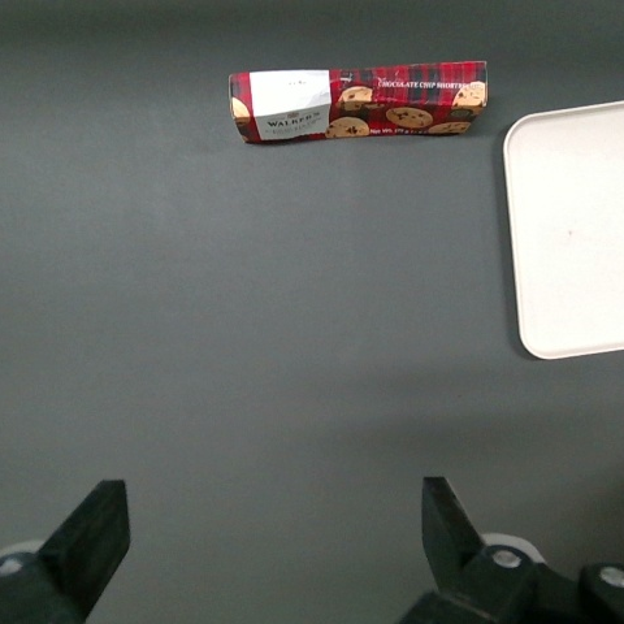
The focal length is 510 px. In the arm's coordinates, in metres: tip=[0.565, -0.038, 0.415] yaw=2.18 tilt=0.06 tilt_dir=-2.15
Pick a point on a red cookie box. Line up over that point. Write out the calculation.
Red cookie box: pixel (432, 98)
Spot straight below the gripper: (303, 325)
Gap right in the picture ≈ 0.122 m
Gap up in the picture ≈ 0.216 m
Picture right, in the arm's axes = (cos(yaw), sin(yaw)) = (cos(2.18), sin(2.18)) = (-0.572, 0.820)
Picture up, in the arm's axes = (-sin(yaw), cos(yaw)) = (-0.820, -0.572)
Move = gap right * picture right + gap up * picture up = 0.122 * (-0.572, 0.820) + 0.216 * (-0.820, -0.572) = (-0.247, -0.024) m
Goal = tip + move = (0.565, -0.038) + (-0.247, -0.024) = (0.318, -0.062) m
Length of the move = sqrt((-0.247)^2 + (-0.024)^2) = 0.248 m
Lined up before moving (within 0.02 m)? 0.248 >= 0.02, so no
